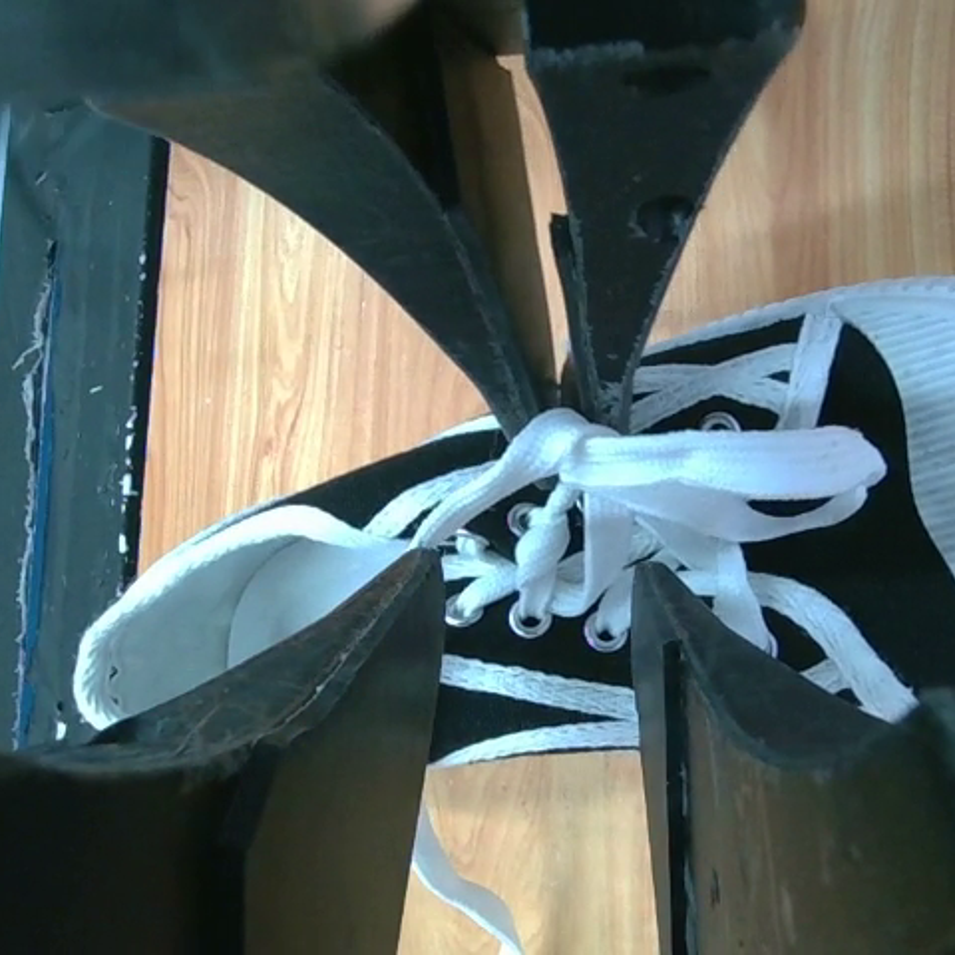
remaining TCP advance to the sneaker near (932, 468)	1.4 centimeters
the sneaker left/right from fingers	6.9 centimeters to the right
